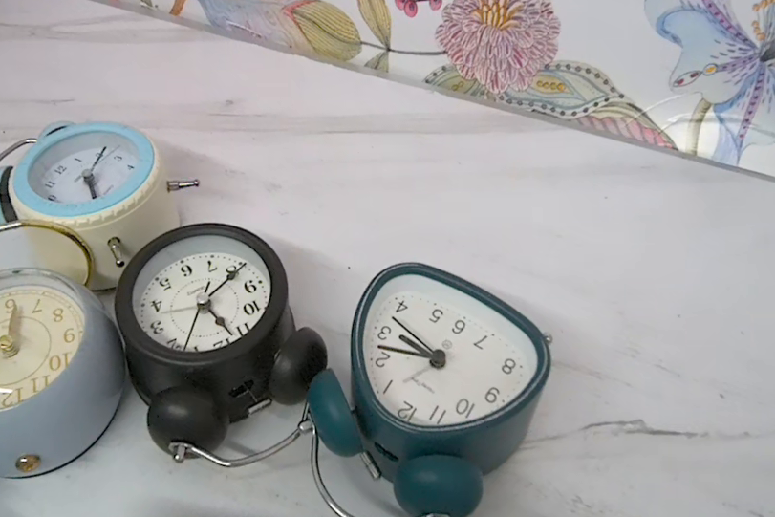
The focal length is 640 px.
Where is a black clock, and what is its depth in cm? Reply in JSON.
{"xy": [218, 352], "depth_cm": 28.3}
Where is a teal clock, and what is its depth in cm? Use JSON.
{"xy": [447, 356], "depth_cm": 27.5}
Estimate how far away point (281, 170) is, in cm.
42.6
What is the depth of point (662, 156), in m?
0.437
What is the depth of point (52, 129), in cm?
37.8
